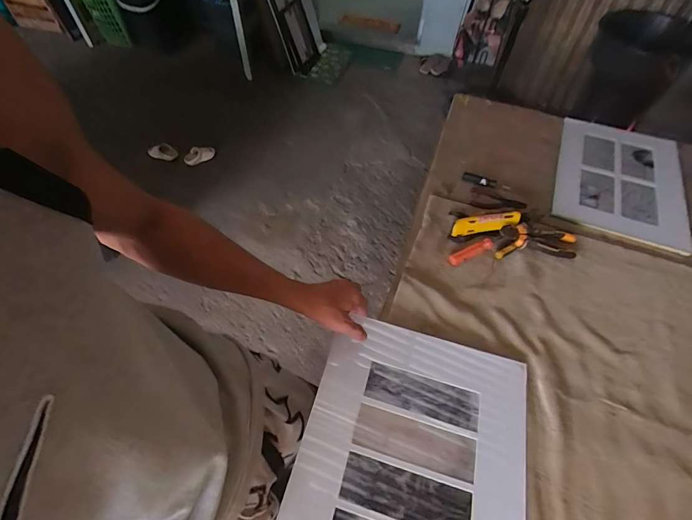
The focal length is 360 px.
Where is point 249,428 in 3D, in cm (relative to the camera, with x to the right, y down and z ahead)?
(-11.1, 19.2, 41.5)

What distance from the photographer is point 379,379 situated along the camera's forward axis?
21.50 inches

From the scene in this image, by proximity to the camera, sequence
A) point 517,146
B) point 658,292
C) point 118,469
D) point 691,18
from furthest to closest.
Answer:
point 691,18, point 517,146, point 658,292, point 118,469

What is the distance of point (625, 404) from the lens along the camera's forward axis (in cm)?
54.6

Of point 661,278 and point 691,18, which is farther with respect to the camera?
point 691,18

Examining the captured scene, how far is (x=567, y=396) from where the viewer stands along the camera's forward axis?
54.7 centimetres

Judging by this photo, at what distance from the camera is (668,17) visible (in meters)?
1.804

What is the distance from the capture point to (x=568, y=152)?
83.2 centimetres

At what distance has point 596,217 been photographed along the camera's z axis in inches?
28.93

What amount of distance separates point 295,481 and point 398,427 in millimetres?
267

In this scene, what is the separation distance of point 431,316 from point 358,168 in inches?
59.05

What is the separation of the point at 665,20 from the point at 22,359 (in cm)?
269.9

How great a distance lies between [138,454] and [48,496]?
57 millimetres

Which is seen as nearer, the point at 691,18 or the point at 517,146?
the point at 517,146

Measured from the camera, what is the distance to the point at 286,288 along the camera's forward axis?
47.8cm

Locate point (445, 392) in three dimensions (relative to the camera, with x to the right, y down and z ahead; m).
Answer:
(0.147, 0.195, 0.541)

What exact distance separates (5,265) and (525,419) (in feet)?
1.970

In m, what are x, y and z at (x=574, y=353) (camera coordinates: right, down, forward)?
(0.364, 0.148, 0.584)

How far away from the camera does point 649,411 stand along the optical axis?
1.777ft

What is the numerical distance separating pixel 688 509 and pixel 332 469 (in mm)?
506

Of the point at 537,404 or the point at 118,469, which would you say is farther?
the point at 537,404

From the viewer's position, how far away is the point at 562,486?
0.483 meters

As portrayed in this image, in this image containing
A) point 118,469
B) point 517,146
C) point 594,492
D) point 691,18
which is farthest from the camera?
point 691,18
